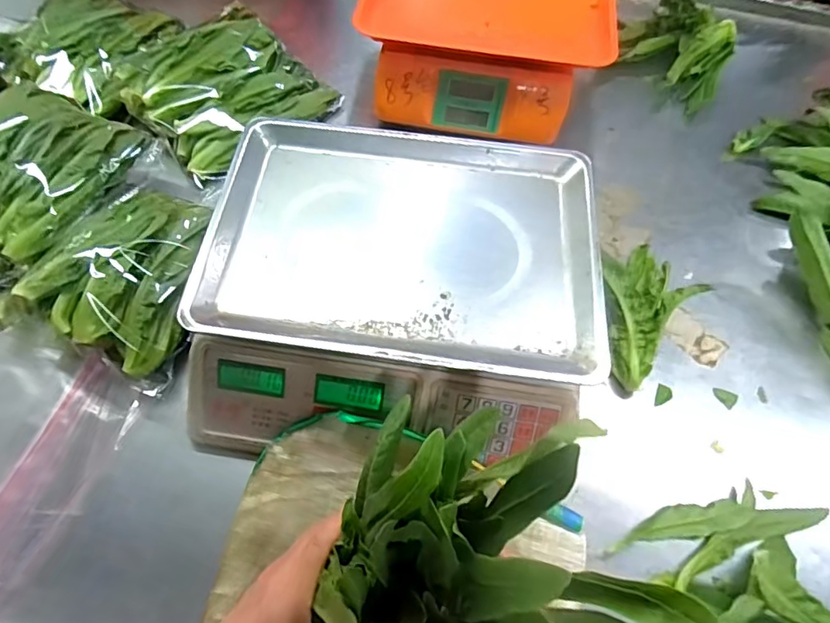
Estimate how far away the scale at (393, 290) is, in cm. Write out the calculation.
Opposite edges: (178, 309), (606, 309)
Physical size ≈ 40.9 cm
Apparent size = 606 − 178 = 428 px
Focal length ≈ 530 px
Distance = focal length × physical size / apparent size = 530 × 40.9 / 428 = 50.6 cm
